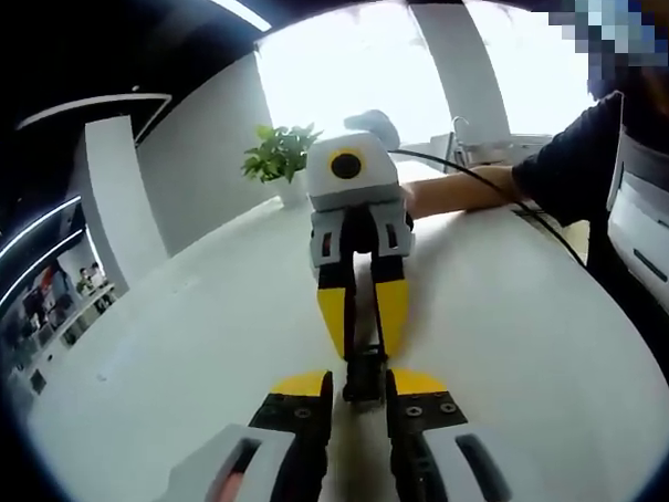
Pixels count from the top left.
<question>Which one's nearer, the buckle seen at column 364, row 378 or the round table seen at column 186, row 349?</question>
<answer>The buckle, by the look of it.</answer>
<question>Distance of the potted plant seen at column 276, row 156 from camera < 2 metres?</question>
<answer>Yep</answer>
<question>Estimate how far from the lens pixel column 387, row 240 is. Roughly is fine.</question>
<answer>About 17 centimetres.</answer>
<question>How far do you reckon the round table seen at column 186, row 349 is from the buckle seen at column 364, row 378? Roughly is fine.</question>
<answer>It comes to 22 centimetres.</answer>
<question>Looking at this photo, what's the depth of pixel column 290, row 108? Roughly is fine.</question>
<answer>I'd estimate 202 centimetres.</answer>
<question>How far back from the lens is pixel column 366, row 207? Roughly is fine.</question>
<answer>I'd estimate 20 centimetres.</answer>
